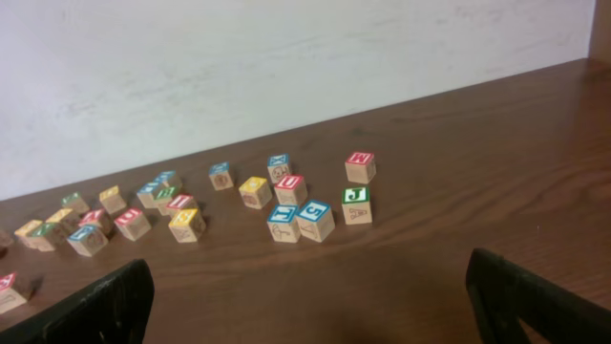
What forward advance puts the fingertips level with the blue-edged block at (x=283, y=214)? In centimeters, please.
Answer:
22.6 cm forward.
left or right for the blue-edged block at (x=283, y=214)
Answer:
Left.
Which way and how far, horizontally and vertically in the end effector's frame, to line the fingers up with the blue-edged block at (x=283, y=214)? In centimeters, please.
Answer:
2.3 cm left, 11.9 cm down.
